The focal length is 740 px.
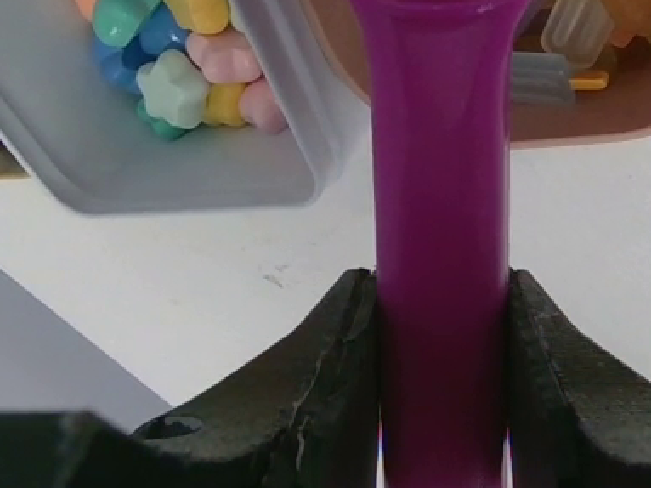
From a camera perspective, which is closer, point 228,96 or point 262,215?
point 228,96

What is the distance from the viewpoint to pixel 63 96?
240mm

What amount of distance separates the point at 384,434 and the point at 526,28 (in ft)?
0.33

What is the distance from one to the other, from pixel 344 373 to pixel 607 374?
3.3cm

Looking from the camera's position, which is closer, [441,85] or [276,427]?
[276,427]

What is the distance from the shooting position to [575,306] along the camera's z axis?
0.887 ft

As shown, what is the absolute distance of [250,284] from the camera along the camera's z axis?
0.34m

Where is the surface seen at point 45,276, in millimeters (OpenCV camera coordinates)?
(-143, 16, 413)

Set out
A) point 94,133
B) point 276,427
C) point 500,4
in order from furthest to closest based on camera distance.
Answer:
point 94,133 > point 500,4 > point 276,427

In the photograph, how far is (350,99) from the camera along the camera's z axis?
18.6 centimetres

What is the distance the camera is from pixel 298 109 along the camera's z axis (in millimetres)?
174

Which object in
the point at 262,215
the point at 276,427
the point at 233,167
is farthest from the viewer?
the point at 262,215

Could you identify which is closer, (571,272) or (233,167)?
(233,167)

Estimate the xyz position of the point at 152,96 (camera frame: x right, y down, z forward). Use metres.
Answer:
(-0.052, -0.046, 0.236)

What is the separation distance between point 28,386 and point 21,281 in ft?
0.25

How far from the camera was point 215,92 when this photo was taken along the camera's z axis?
0.784 feet

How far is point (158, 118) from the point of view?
249mm

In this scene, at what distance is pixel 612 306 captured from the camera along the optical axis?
0.26 m

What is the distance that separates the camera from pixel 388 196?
0.388ft

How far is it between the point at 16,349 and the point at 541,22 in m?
0.39

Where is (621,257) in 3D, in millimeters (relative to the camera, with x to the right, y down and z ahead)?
(102, 5, 244)

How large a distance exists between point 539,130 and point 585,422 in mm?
111

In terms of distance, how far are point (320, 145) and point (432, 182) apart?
0.236ft
